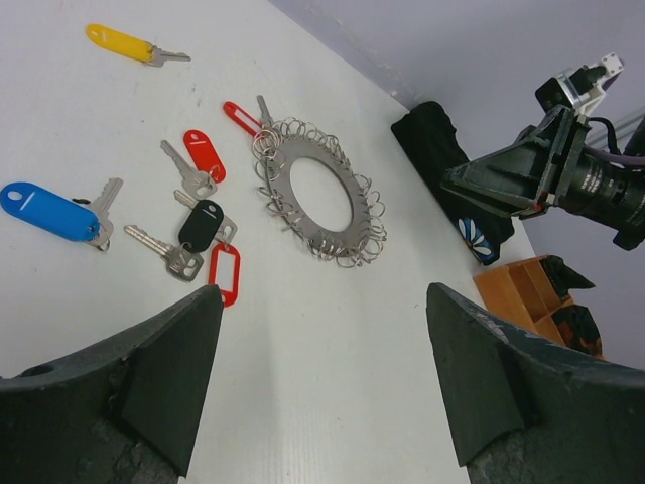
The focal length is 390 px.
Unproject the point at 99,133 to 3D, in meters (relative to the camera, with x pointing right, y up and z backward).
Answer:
(-0.152, 0.071, -0.258)

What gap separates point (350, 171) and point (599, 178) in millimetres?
247

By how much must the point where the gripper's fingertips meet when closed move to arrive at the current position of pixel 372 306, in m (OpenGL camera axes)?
(0.044, -0.042, -0.226)

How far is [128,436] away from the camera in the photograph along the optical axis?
0.078 metres

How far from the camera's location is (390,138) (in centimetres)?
58.5

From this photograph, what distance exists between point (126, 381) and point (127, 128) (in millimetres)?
247

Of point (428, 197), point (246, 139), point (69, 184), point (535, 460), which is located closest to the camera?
point (535, 460)

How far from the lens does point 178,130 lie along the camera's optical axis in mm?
307

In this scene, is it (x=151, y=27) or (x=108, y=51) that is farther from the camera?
(x=151, y=27)

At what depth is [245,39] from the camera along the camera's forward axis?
0.432 metres

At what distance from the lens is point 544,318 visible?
0.567 m

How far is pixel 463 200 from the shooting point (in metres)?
0.595

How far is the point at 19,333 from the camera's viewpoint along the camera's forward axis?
183mm

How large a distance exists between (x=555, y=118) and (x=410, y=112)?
0.841 ft

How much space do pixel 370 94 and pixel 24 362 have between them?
1.815ft

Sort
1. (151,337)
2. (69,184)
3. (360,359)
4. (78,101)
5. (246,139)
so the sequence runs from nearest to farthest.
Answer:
(151,337)
(69,184)
(78,101)
(360,359)
(246,139)

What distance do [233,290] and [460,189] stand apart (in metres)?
0.251

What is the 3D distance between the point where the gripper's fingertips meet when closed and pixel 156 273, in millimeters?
140

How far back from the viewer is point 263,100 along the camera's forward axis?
402 millimetres

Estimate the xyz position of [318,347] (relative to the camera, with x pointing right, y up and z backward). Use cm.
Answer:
(-0.8, -8.3, -30.7)

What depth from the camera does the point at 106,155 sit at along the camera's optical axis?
0.833 feet

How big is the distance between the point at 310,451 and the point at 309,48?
48.7 cm

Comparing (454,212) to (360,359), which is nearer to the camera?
(360,359)

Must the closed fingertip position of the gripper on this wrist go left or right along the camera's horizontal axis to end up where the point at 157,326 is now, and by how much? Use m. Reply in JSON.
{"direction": "left", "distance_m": 0.042}

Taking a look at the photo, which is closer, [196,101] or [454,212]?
[196,101]

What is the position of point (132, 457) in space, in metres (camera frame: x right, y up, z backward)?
(-0.040, -0.044, -0.080)

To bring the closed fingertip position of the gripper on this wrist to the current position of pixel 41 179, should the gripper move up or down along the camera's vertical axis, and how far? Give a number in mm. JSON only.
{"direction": "up", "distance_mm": 54}
